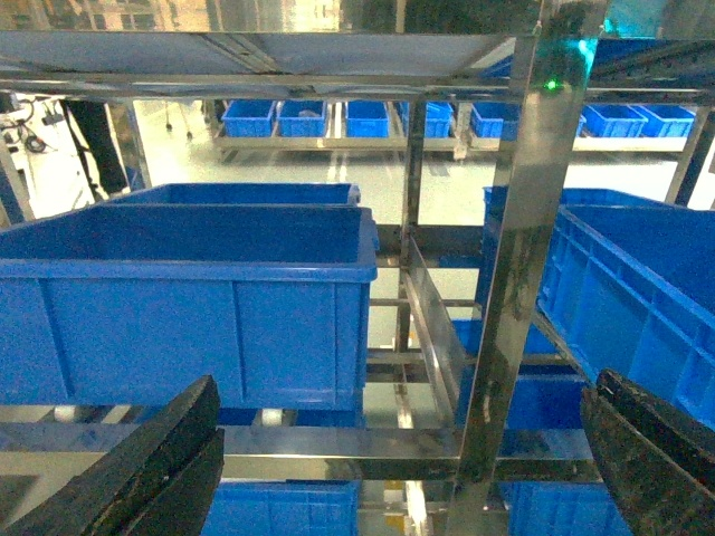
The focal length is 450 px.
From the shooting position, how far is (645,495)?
0.081 m

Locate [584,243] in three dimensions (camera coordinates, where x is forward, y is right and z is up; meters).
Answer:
(0.577, 0.278, 0.046)

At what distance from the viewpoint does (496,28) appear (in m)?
0.257

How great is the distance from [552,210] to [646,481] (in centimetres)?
26.2

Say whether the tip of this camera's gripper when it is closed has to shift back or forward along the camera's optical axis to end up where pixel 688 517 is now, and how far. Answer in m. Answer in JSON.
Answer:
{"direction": "back", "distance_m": 0.030}

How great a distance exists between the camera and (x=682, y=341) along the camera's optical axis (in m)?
0.391

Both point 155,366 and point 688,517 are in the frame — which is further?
point 155,366

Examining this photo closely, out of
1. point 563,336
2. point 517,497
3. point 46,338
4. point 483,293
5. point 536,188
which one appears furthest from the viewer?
point 517,497

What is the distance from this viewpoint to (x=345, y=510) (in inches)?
28.28

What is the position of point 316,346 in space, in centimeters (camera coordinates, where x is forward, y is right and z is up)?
(47.0, -5.2, -7.0)

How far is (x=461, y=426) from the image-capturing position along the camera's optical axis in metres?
0.456

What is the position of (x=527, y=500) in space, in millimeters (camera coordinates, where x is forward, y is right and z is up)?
(735, 262, -362)

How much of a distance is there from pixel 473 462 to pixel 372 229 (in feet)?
1.009

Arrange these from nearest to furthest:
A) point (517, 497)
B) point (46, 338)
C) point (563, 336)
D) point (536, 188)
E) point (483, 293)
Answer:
point (536, 188)
point (483, 293)
point (46, 338)
point (563, 336)
point (517, 497)

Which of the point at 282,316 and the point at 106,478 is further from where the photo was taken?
the point at 282,316

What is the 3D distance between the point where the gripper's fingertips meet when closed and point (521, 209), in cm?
24.6

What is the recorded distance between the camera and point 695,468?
0.073 meters

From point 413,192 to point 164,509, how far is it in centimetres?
103.2

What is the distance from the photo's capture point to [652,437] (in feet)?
0.262

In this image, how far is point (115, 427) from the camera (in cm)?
48.8

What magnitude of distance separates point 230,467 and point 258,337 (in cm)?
13.6

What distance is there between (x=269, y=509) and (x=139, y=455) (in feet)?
2.421

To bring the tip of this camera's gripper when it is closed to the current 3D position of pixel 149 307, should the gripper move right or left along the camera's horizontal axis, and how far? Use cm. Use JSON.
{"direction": "left", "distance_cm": 22.8}

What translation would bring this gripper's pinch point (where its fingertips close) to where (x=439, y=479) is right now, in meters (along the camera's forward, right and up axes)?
(0.369, 0.066, -0.186)

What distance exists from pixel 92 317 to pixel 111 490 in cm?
46.0

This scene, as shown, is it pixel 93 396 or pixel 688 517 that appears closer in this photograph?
pixel 688 517

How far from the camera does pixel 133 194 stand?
922 mm
